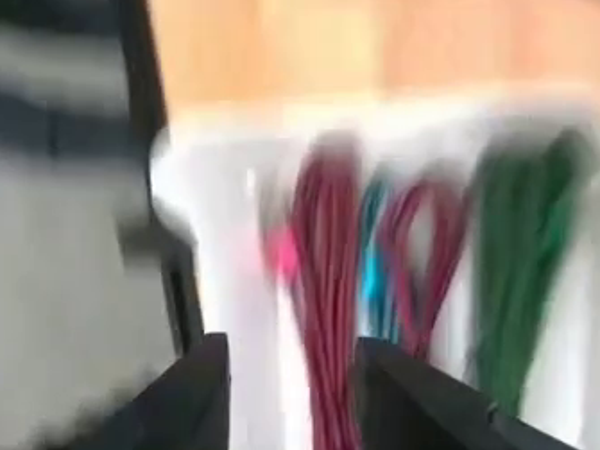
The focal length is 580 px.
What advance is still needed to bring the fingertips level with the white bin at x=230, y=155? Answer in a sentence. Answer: The gripper's remaining advance to be level with the white bin is 160 mm.
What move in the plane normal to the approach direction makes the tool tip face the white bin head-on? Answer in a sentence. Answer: The sideways and vertical offset from the gripper's axis to the white bin is 17 mm left and 7 mm up.
